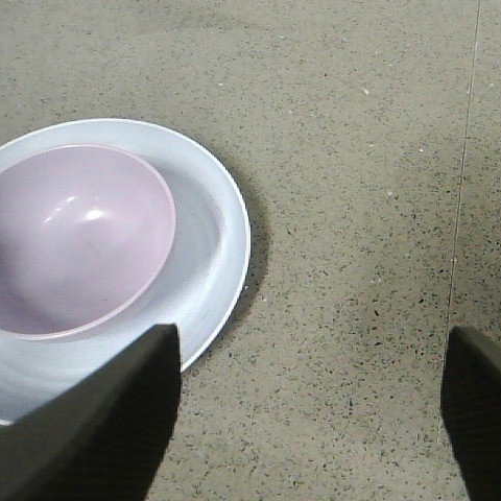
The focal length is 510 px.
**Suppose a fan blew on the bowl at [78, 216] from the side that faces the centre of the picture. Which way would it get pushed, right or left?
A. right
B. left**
B

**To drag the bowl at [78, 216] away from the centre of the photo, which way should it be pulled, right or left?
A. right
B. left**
B

